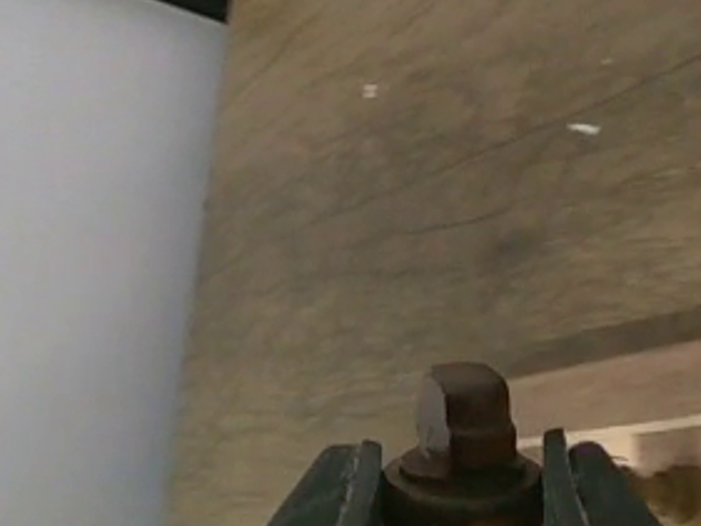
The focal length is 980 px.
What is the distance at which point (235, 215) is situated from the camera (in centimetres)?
66.9

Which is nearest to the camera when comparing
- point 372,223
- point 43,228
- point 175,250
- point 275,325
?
point 372,223

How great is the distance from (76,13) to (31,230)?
18.0 cm

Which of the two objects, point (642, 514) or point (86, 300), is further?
point (86, 300)

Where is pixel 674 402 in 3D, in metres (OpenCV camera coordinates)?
(0.101, 0.043, 0.301)

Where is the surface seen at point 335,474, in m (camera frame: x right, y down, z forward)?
(-0.001, 0.018, 0.086)

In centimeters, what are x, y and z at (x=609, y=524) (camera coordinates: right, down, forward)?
(1.9, 1.9, 7.3)

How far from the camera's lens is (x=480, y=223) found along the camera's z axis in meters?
0.441

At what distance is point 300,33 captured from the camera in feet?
2.113

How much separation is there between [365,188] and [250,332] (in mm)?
135

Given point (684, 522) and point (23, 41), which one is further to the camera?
point (23, 41)

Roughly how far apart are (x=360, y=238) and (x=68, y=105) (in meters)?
0.333

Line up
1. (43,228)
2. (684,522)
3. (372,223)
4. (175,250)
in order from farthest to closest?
1. (175,250)
2. (43,228)
3. (372,223)
4. (684,522)

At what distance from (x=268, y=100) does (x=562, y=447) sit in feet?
1.951

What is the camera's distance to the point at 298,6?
0.658m

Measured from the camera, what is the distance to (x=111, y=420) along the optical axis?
72.5 centimetres

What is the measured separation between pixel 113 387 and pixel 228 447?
0.514 feet

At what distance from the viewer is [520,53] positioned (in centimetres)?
43.8

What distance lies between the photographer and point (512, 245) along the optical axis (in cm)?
41.9

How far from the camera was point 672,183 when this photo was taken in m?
0.348

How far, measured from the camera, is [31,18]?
2.465 feet

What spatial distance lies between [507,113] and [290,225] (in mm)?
197
